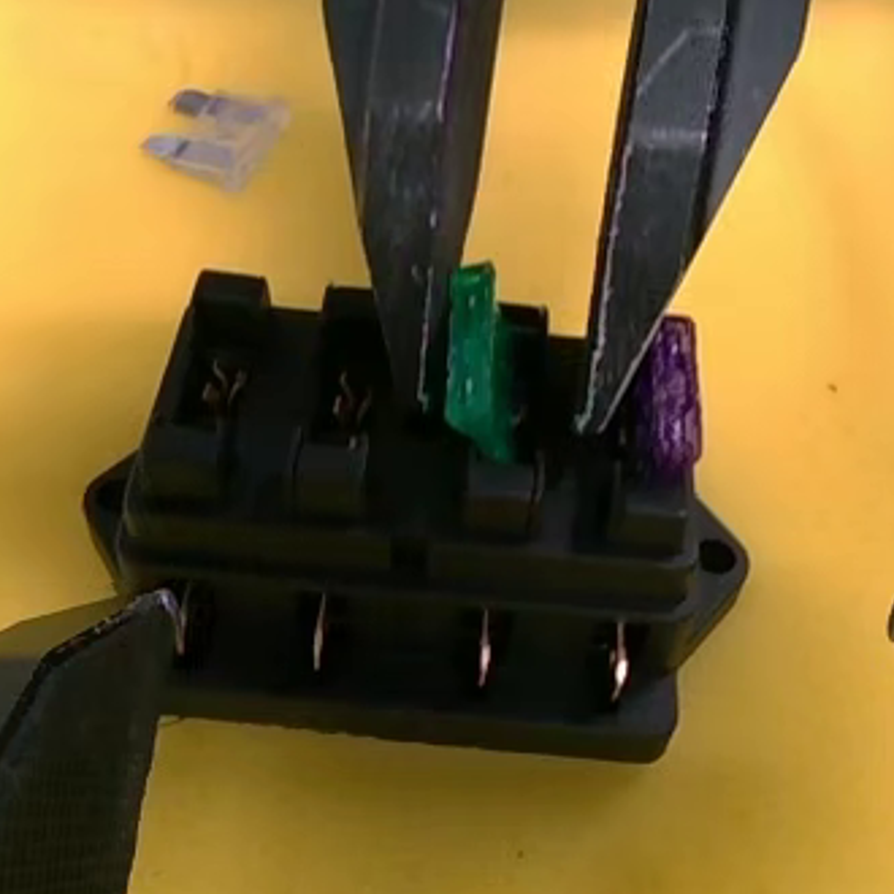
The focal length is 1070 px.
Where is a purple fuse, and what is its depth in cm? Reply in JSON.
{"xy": [667, 388], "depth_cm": 11.2}
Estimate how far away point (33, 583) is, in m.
0.138
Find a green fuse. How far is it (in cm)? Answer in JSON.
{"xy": [480, 383], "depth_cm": 11.2}
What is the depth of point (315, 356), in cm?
12.4
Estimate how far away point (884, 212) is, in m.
0.173
